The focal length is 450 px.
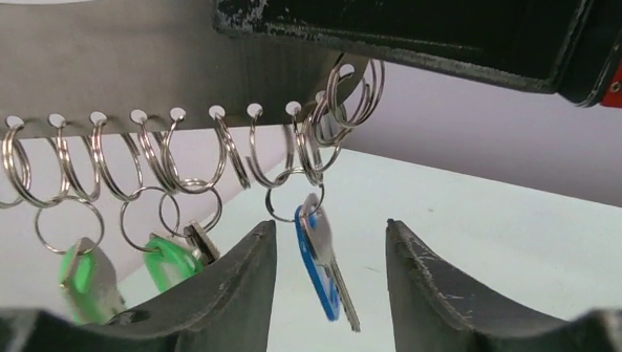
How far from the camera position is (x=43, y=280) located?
594 mm

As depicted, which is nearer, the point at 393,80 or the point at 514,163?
the point at 514,163

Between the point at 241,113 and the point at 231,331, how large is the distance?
58mm

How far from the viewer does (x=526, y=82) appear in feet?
0.320

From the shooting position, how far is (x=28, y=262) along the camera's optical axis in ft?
1.894

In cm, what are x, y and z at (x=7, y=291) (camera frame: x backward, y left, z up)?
(-56.5, 36.7, -14.1)

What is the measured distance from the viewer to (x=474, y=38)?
0.101m

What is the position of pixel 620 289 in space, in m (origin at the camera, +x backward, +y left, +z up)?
(-0.469, -0.337, -0.124)

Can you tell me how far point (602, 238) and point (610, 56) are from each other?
55.1cm

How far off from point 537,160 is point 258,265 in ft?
2.224

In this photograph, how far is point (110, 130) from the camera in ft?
0.391

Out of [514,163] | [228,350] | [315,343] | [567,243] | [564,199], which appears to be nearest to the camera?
[228,350]

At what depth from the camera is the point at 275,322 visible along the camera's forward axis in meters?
0.537

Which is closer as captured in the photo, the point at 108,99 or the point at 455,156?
the point at 108,99

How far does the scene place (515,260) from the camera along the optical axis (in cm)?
53.7

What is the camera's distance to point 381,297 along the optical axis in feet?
1.753

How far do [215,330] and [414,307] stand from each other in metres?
0.043
